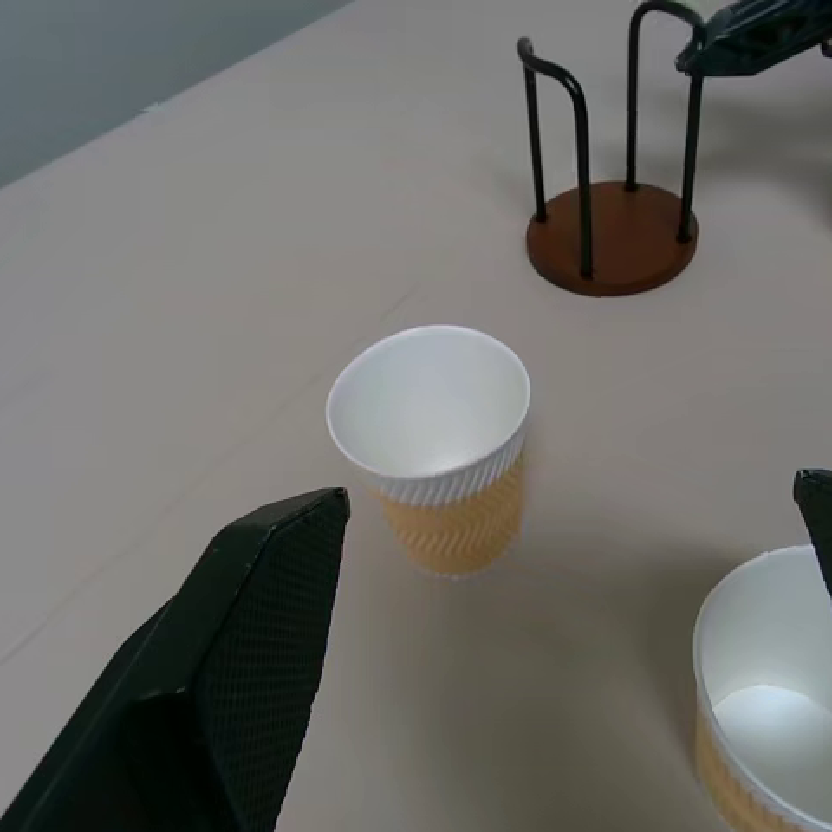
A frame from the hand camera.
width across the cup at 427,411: 6cm
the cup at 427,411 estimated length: 9cm
